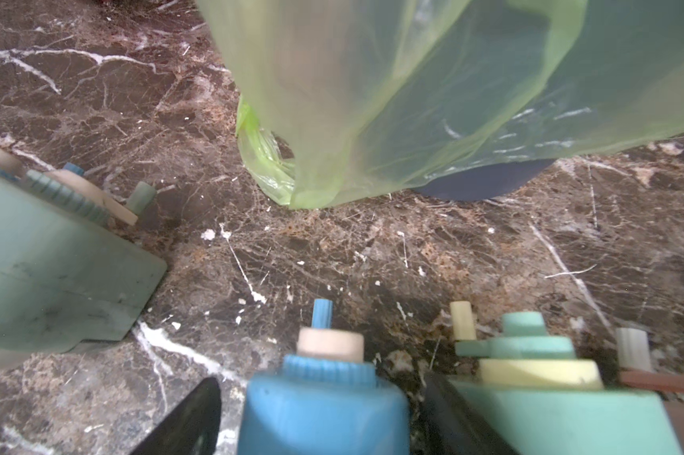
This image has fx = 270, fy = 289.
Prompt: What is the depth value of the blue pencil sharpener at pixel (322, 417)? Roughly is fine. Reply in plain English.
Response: That's 0.07 m.

